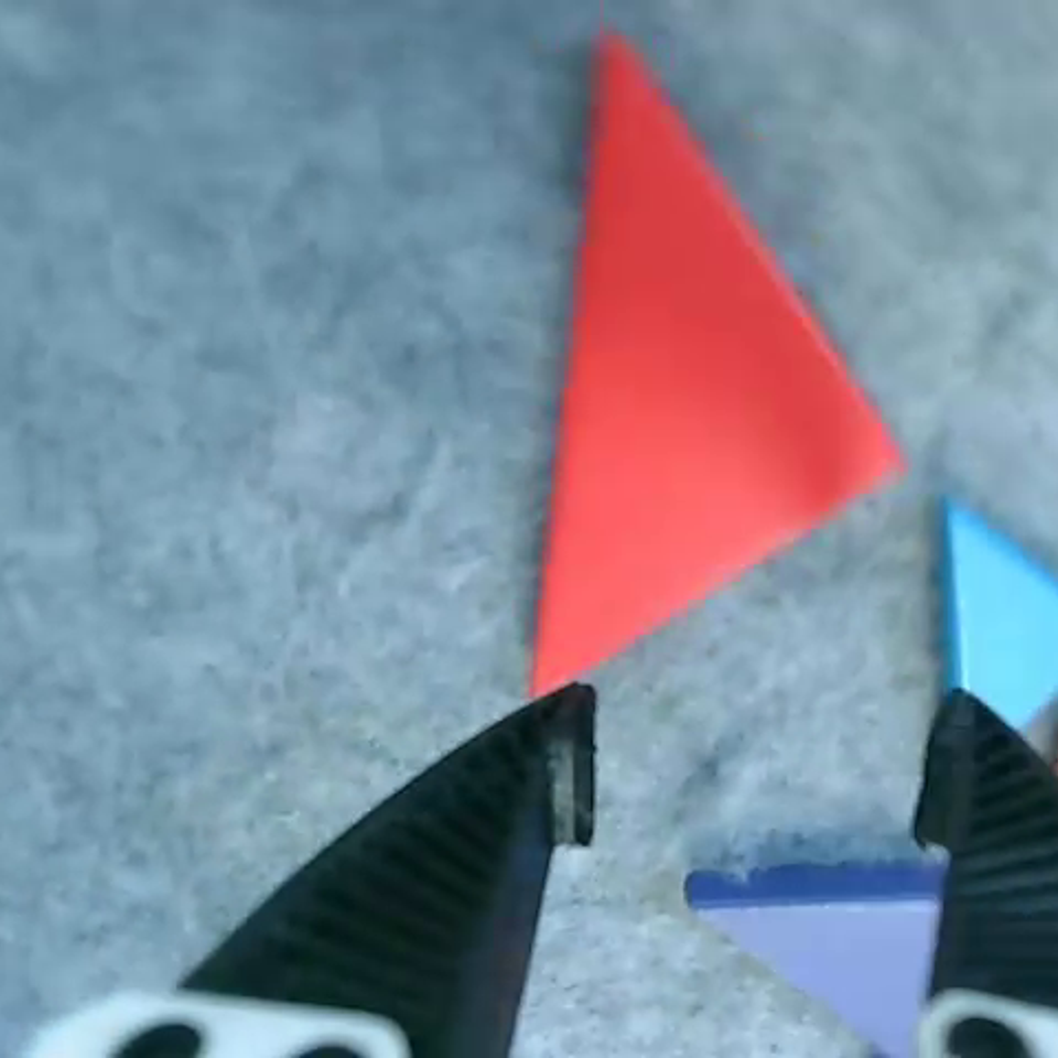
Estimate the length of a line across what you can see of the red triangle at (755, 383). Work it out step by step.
Actual size ~ 4.2 cm
Opposite edges: (572, 363), (863, 395)
Size in the image = sqrt((863 - 572)**2 + (395 - 363)**2) = 293 px
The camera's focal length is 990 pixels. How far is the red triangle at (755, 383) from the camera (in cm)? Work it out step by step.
Distance = focal length * actual size / size in the image = 990 * 4.2 / 293 = 14.2 cm
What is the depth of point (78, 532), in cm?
15.7
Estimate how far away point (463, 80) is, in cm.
13.3
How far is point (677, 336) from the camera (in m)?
0.139
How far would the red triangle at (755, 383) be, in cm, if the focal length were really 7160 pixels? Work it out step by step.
Distance = focal length * actual size / size in the image = 7160 * 4.2 / 293 = 102.6 cm
